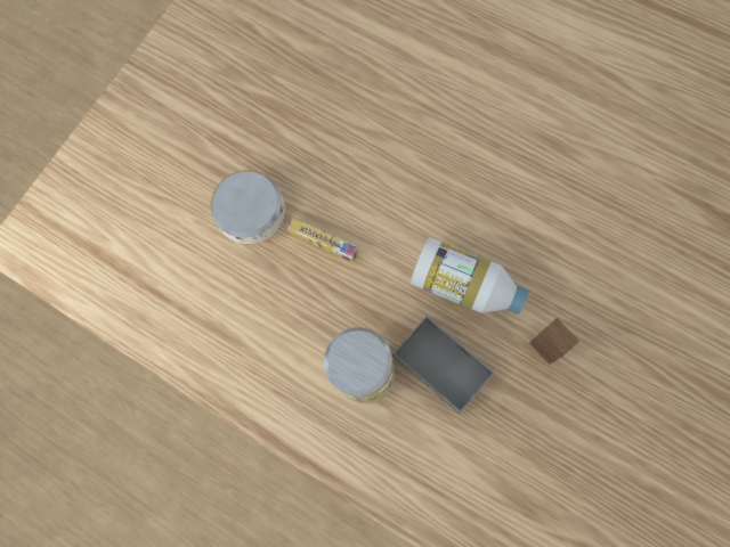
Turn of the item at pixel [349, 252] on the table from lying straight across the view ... 26 degrees
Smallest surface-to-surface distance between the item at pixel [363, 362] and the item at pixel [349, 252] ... 10.0 cm
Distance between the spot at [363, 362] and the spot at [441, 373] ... 14.5 cm
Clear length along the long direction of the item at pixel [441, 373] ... 9.4 cm
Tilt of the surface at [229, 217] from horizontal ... 0 degrees
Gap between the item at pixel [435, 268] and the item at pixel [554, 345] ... 3.0 cm
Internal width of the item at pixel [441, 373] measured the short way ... 5.4 cm
